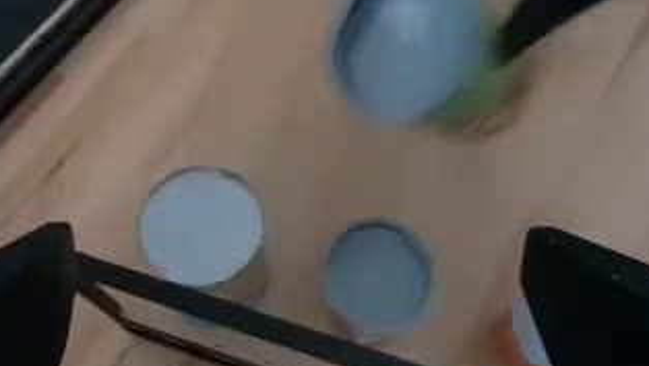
The spot at (40, 151) appears at a camera distance of 50.5 centimetres.
Seen from the camera, the spot at (606, 100) lies at a depth of 55.4 centimetres.
The actual distance between the spot at (542, 48) and the spot at (40, 151) is close to 41.7 centimetres.
Comparing the spot at (482, 87) and the spot at (478, 257), the more distant object is the spot at (478, 257).
The spot at (542, 48) sits 57.1 centimetres from the camera.
Subtracting the depth of the spot at (335, 203) from that of the spot at (98, 79) gives 7.8 centimetres.
The spot at (482, 87) and the spot at (98, 79) sit about 37.2 centimetres from each other.
